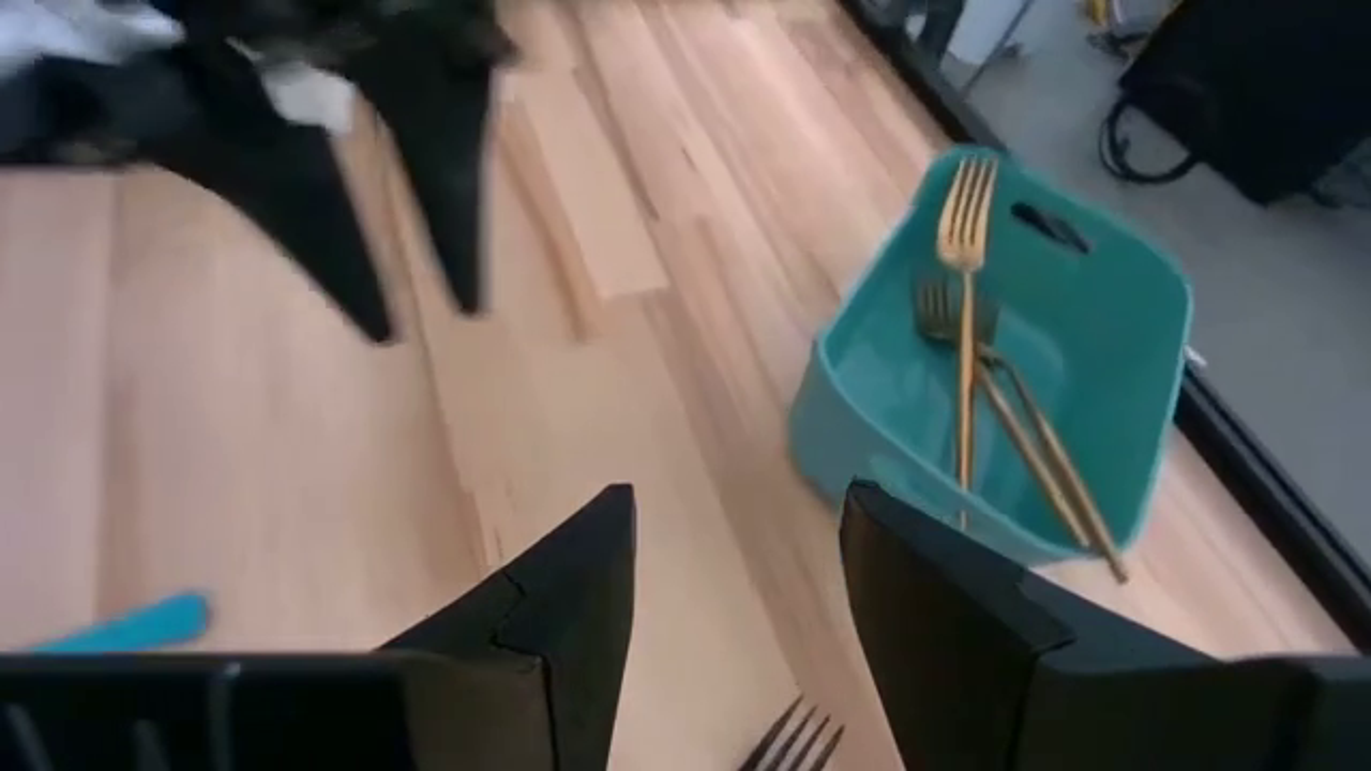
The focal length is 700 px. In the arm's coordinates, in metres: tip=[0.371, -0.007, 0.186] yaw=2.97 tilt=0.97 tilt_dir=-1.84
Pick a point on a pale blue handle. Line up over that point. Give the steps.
Pale blue handle: pixel (168, 622)
Spot straight below the gripper: (637, 720)
Offset right in the picture: about -0.179 m
Offset up in the picture: about 0.028 m
Picture right, in the arm's axes = (cos(yaw), sin(yaw)) = (cos(2.97), sin(2.97)) = (-0.985, 0.171)
Picture up, in the arm's axes = (-sin(yaw), cos(yaw)) = (-0.171, -0.985)
Move = offset right * picture right + offset up * picture up = -0.179 * (-0.985, 0.171) + 0.028 * (-0.171, -0.985) = (0.172, -0.058) m
Goal = tip + move = (0.371, -0.007) + (0.172, -0.058) = (0.543, -0.065) m
Length of the move = sqrt(0.172^2 + (-0.058)^2) = 0.182 m
Lined up before moving (within 0.02 m)? 0.182 >= 0.02, so no
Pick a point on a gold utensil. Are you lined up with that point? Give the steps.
Gold utensil: pixel (965, 221)
Spot straight below the gripper: (637, 720)
Offset right in the picture: about 0.166 m
Offset up in the picture: about 0.244 m
Picture right, in the arm's axes = (cos(yaw), sin(yaw)) = (cos(2.97), sin(2.97)) = (-0.985, 0.171)
Picture up, in the arm's axes = (-sin(yaw), cos(yaw)) = (-0.171, -0.985)
Move = offset right * picture right + offset up * picture up = 0.166 * (-0.985, 0.171) + 0.244 * (-0.171, -0.985) = (-0.205, -0.212) m
Goal = tip + move = (0.371, -0.007) + (-0.205, -0.212) = (0.166, -0.219) m
Length of the move = sqrt((-0.205)^2 + (-0.212)^2) = 0.295 m
Lined up (within 0.02 m)? 0.295 >= 0.02, so no
